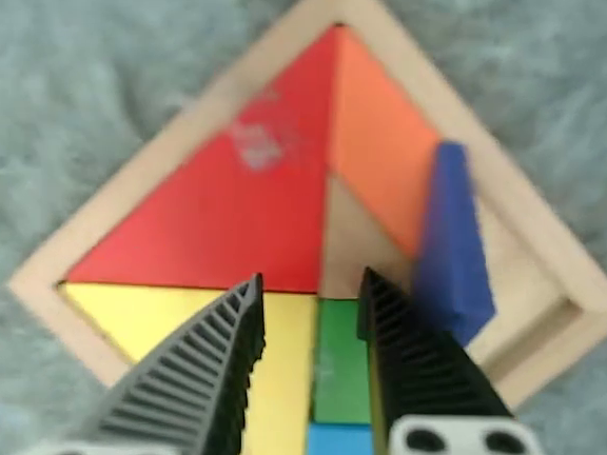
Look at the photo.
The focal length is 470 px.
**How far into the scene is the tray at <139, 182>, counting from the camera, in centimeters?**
It's 12.7 centimeters away.

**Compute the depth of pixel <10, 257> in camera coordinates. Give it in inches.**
Roughly 5.5 inches from the viewpoint.

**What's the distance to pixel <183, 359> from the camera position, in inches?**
About 3.7 inches from the camera.

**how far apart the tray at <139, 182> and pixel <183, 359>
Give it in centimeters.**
roughly 5.3 centimeters

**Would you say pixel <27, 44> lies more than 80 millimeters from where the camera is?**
Yes

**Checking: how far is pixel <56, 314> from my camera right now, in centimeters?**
Close to 13.3 centimeters.

